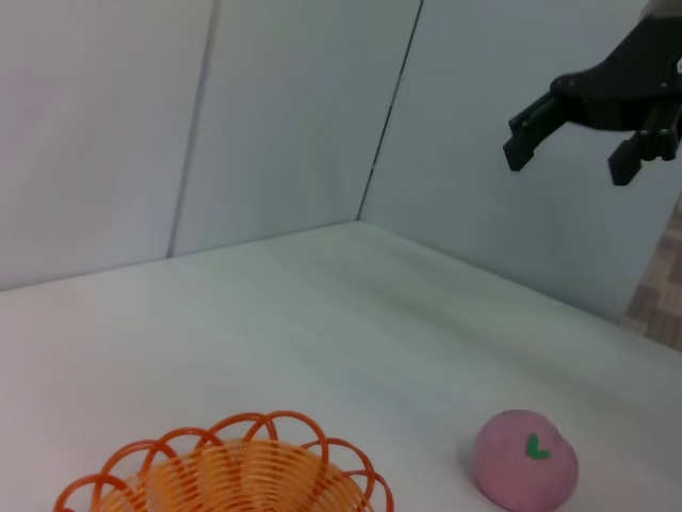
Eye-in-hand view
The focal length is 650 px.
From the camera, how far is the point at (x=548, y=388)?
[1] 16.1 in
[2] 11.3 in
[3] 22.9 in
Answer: [3] 22.9 in
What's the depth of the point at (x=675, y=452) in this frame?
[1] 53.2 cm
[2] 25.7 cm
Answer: [1] 53.2 cm
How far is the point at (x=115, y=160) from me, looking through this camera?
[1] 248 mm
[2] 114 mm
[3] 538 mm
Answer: [3] 538 mm
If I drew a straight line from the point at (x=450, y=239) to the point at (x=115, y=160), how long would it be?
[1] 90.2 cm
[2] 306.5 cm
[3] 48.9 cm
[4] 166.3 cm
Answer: [3] 48.9 cm
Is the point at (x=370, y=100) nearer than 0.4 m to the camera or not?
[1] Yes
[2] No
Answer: [2] No
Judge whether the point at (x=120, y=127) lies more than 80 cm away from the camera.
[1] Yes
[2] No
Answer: [2] No
